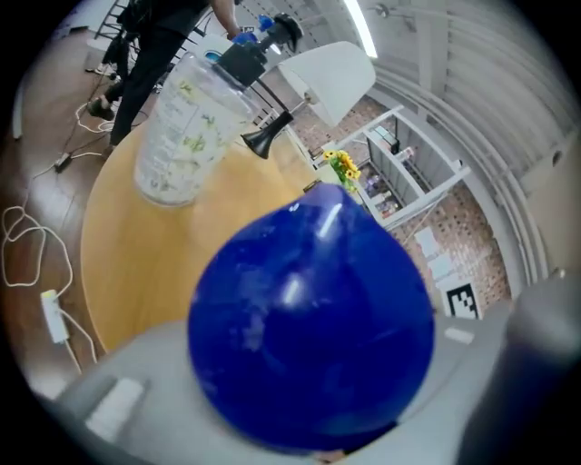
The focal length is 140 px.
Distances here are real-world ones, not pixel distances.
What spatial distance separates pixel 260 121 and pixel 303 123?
938 mm

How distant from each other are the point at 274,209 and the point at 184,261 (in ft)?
0.614

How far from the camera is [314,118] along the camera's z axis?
7.519ft

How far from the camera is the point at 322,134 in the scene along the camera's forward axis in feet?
7.008

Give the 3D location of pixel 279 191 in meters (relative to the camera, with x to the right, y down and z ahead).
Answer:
(-0.042, -0.093, 0.324)

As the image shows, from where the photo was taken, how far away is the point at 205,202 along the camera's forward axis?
0.137 meters

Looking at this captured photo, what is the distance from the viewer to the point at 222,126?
0.242 feet

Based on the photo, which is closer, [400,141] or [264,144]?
[264,144]

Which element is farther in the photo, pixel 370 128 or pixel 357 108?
pixel 357 108

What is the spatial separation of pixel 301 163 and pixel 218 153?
34.7 cm

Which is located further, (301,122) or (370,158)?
(301,122)

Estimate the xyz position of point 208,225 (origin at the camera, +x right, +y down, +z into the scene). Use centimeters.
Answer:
(-9.2, -0.4, 12.8)

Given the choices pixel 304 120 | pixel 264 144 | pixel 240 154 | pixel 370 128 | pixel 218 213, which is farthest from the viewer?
pixel 304 120

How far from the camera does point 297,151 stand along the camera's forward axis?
0.395m

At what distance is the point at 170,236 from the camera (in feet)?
0.297

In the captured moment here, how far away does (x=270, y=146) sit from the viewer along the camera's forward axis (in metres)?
0.483

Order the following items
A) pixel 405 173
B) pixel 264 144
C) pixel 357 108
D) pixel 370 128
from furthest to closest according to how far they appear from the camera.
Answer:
pixel 357 108 → pixel 370 128 → pixel 405 173 → pixel 264 144

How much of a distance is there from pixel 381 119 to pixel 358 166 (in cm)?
72.1

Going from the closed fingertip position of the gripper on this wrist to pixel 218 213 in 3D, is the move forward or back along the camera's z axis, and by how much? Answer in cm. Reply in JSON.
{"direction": "forward", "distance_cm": 3.6}

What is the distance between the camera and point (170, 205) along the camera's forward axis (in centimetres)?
9.9

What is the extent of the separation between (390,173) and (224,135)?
1.640 meters

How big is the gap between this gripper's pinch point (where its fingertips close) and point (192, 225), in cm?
12.1

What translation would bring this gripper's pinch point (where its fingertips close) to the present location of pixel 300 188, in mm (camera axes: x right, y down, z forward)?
(8, -203, 375)

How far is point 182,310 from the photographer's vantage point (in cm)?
7.3

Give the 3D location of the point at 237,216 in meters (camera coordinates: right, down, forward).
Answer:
(-0.078, -0.017, 0.170)

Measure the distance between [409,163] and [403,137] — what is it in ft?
1.187

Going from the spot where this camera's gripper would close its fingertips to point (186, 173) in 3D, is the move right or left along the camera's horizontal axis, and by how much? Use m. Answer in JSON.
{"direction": "left", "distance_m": 0.096}
